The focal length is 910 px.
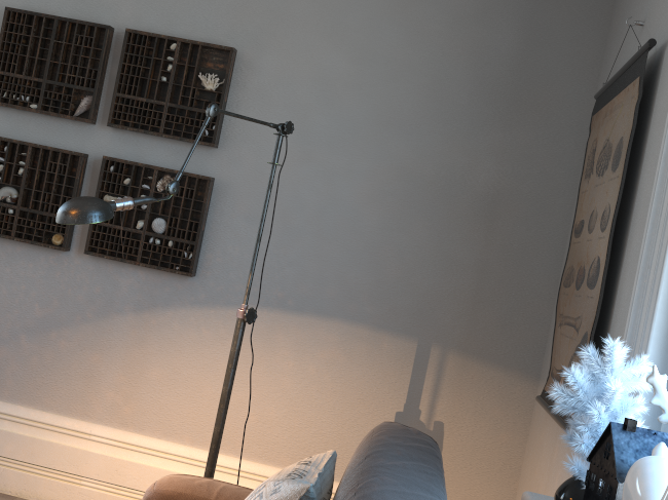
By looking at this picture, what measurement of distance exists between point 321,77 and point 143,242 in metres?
0.99

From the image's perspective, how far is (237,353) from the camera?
2.92m

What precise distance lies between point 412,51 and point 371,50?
0.17 meters

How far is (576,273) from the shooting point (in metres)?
3.01

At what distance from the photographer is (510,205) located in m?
3.64

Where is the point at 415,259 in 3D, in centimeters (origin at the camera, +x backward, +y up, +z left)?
(-367, -4, -33)

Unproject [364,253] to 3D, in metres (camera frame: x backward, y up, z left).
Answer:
(-3.69, -0.01, -0.12)

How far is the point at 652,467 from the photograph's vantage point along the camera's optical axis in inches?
51.5

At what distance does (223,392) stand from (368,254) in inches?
39.7

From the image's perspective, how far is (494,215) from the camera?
11.9 ft

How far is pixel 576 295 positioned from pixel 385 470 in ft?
4.15

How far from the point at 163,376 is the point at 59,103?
1233mm

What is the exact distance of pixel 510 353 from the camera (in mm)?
3623

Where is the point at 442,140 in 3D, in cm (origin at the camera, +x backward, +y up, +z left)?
(-367, 44, -44)

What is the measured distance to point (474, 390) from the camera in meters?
3.63

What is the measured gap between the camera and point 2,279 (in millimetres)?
3828

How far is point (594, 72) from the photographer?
3.62m

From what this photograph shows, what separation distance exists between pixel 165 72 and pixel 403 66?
3.21 feet
